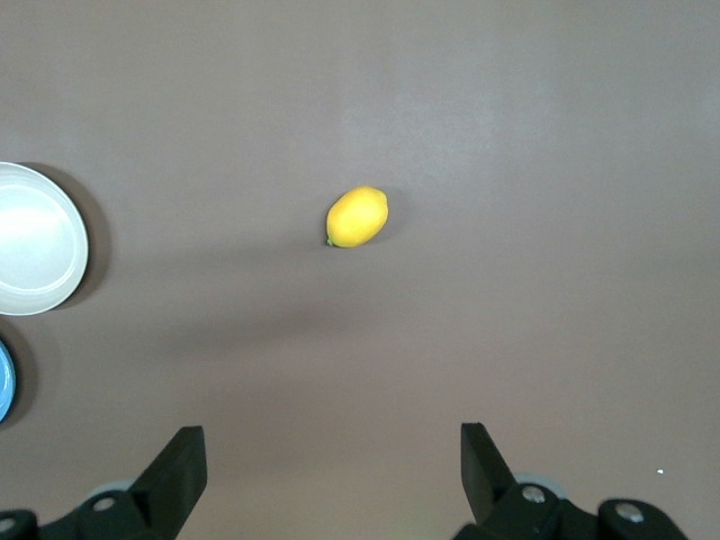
claw tip to the lemon @ [358, 214] distance (mm): 385
